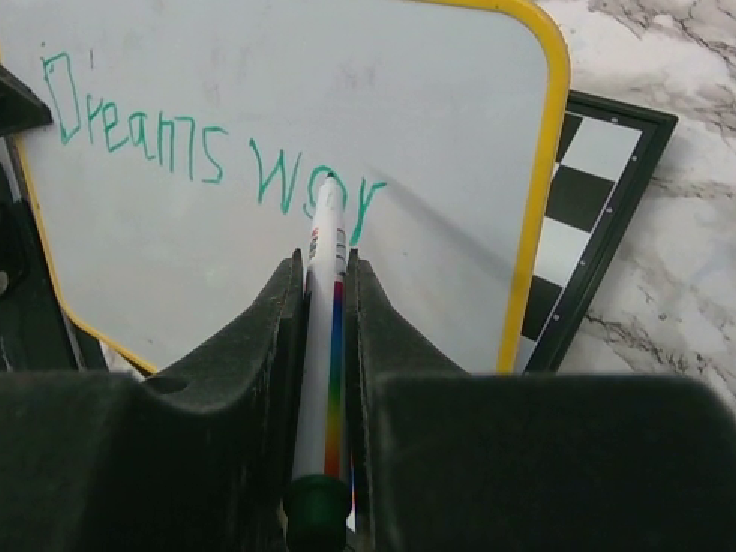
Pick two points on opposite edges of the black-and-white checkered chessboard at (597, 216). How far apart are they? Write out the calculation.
Real size ≈ 15.3 cm
Edge pixels: (567, 347), (623, 104)
Size in the image = sqrt((623 - 567)^2 + (347 - 104)^2) = 249 px
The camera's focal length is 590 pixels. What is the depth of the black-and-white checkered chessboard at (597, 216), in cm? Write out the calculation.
Depth = focal length * real size / size in the image = 590 * 15.3 / 249 = 36.3 cm
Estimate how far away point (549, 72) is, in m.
0.187
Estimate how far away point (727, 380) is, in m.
0.299
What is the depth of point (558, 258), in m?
0.343
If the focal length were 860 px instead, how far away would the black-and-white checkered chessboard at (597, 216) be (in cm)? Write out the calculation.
Depth = focal length * real size / size in the image = 860 * 15.3 / 249 = 52.8 cm
